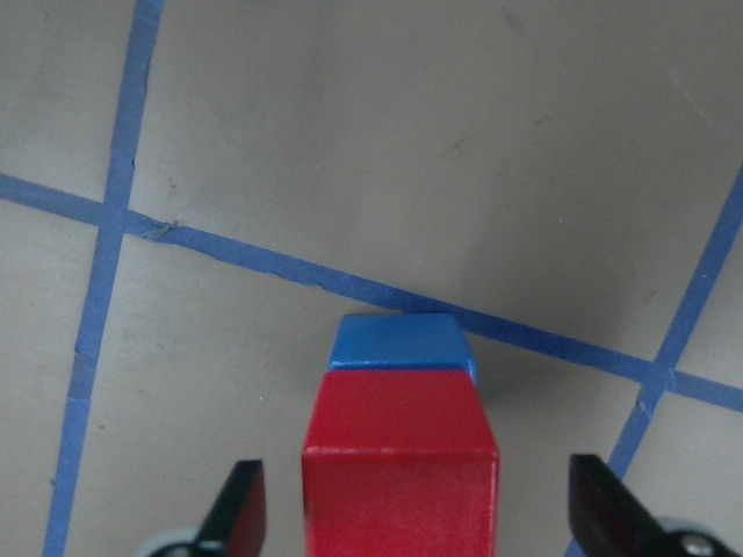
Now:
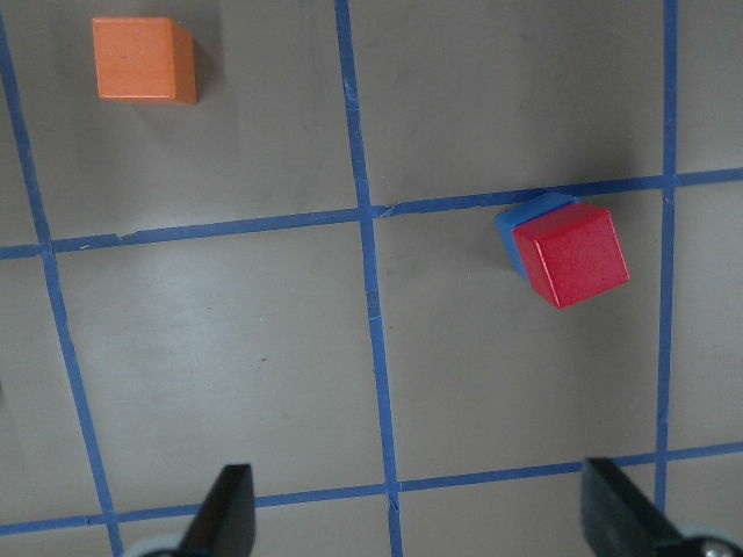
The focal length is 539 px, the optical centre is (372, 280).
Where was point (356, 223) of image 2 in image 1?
[93, 229]
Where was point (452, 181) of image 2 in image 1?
[287, 226]
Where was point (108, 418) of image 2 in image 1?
out of view
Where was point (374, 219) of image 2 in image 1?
[126, 236]
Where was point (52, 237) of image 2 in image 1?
out of view
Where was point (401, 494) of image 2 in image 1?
out of view
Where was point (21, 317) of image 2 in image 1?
out of view
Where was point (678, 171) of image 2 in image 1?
[681, 367]
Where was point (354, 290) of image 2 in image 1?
[55, 341]
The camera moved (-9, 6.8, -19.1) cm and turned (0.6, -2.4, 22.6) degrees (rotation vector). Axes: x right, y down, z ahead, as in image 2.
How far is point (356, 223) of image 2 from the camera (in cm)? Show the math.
Same point in image 1: (93, 229)
Lens distortion: small
Corrected for the turn = (93, 229) rotated by (-0.6, 2.4, -22.6) degrees = (123, 340)
Parallax in x = 123 − 356 = -233 px
Pixels from centre = 123 − 372 = -249 px
Depth = (focal length × move right − pixels from centre × move ahead) / parallax = (539 × (-9) − (-249) × (-19.1)) / (-233) = (-4851 − 4755.9) / (-233) = -9606.9 / (-233) = 41.2 cm
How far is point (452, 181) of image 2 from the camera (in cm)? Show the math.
Same point in image 1: (287, 226)
Lens distortion: small
Corrected for the turn = (287, 226) rotated by (-0.6, 2.4, -22.6) degrees = (296, 264)
Parallax in x = 296 − 452 = -156 px
Pixels from centre = 296 − 372 = -76 px
Depth = (focal length × move right − pixels from centre × move ahead) / parallax = (539 × (-9) − (-76) × (-19.1)) / (-156) = (-4851 − 1451.6) / (-156) = -6302.6 / (-156) = 40.4 cm
